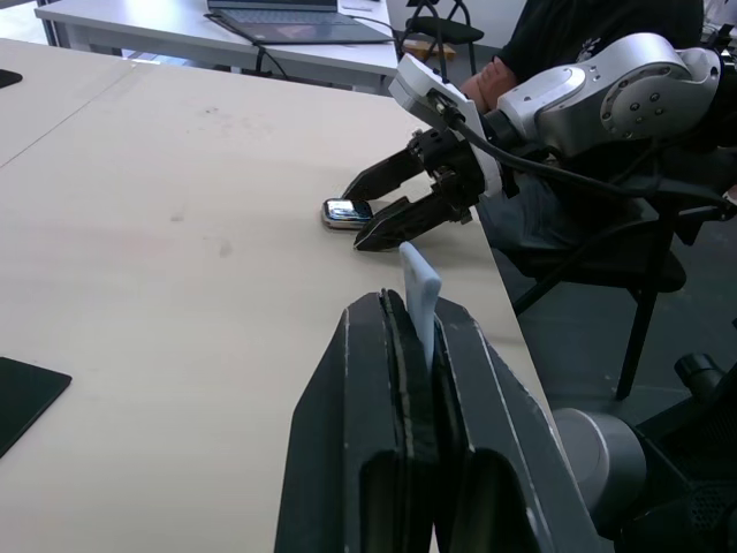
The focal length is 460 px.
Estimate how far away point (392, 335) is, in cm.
7.3
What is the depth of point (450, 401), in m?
0.063
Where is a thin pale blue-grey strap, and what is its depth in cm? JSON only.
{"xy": [420, 292], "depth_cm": 7.1}
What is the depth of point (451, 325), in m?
0.075
